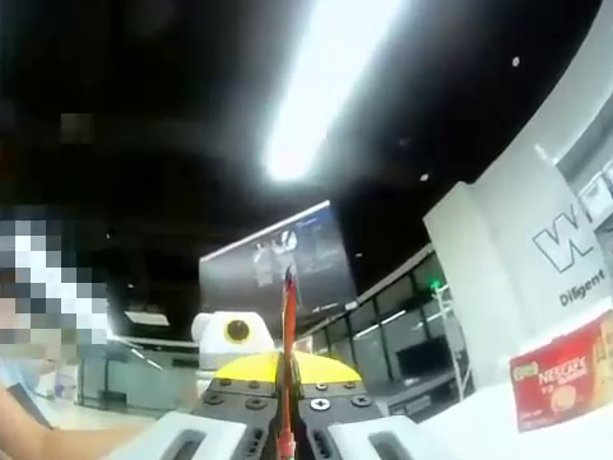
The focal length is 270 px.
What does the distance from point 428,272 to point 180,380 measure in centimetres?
496.6

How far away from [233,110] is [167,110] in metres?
0.515

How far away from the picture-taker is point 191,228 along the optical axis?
271.9 cm

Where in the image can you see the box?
[567, 370]

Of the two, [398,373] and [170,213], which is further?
[398,373]

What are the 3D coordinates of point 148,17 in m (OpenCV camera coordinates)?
(-0.979, -1.371, 1.087)

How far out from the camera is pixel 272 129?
78.01 inches

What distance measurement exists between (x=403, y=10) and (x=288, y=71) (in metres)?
0.943

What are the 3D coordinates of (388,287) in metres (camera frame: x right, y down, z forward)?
(1.377, 0.962, 4.325)

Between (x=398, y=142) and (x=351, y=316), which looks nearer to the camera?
(x=398, y=142)

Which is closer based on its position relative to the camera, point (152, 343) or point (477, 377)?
point (477, 377)

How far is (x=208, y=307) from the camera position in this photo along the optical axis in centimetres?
90.9

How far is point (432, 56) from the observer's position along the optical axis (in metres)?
1.542

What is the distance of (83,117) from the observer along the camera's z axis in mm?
1474

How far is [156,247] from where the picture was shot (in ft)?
9.309

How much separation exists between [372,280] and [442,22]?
12.634 feet

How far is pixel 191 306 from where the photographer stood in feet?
13.534

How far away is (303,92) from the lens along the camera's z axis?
153.7 centimetres
